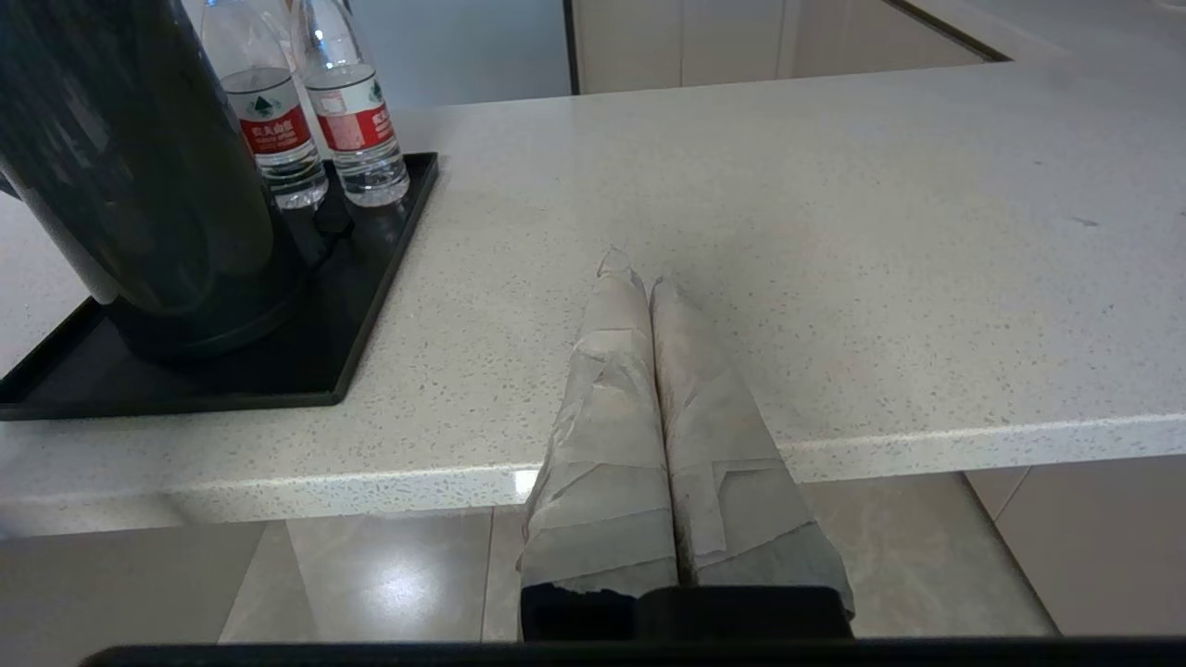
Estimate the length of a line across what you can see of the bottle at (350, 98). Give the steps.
True size ≈ 6.3 cm
Edges: (314, 112), (380, 87)
Size in the image = √((380 − 314)² + (112 − 87)²) = 71 px
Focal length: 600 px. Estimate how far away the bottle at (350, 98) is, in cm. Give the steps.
Depth = focal length × true size ÷ size in the image = 600 × 6.3 ÷ 71 = 53.2 cm
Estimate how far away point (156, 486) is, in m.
0.35
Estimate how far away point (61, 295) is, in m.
0.48
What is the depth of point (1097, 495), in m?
0.89
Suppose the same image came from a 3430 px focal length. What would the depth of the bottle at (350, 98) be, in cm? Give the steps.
Depth = focal length × true size ÷ size in the image = 3430 × 6.3 ÷ 71 = 304.4 cm
